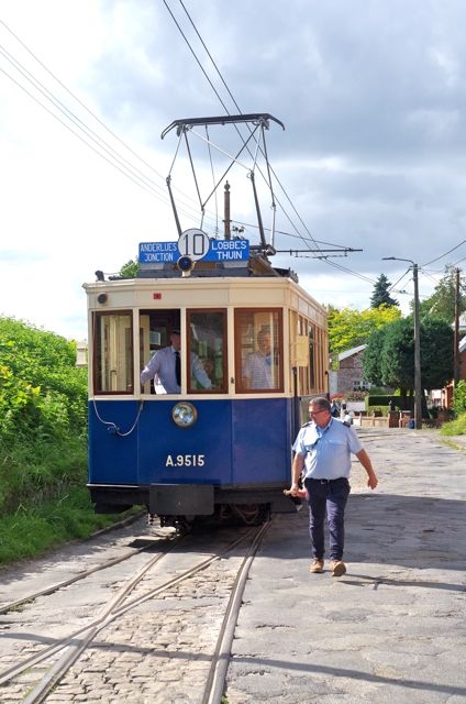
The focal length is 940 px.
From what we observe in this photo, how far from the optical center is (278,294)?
1039cm

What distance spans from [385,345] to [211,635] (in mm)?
53880

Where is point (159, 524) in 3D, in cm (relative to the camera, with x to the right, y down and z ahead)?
(-95, 223, 1220)

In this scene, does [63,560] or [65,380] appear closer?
[63,560]

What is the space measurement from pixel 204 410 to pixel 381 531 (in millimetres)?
2614

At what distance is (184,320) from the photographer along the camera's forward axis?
1037cm

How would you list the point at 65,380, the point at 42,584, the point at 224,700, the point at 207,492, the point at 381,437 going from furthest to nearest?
the point at 381,437 → the point at 65,380 → the point at 207,492 → the point at 42,584 → the point at 224,700

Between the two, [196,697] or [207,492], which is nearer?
[196,697]

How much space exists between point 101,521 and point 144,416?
2.40 meters

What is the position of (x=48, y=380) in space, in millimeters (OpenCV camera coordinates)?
(-3264, 497, 16656)

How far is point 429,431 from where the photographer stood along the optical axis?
148 ft

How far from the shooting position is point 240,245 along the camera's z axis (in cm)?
1073

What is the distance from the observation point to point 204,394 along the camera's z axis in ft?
33.7

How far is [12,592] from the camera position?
797cm

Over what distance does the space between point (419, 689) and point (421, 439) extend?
32.3 meters

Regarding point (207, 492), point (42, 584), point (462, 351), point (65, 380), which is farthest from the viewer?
point (462, 351)

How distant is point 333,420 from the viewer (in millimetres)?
8461

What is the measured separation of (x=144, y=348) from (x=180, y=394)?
0.75 m

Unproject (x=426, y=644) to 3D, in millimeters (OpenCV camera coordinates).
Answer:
(1220, 1836, 5910)

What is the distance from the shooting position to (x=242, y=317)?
10.4 meters

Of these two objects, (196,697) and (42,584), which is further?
(42,584)

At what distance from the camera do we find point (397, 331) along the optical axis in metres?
58.3

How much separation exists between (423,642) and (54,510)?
6.43 meters
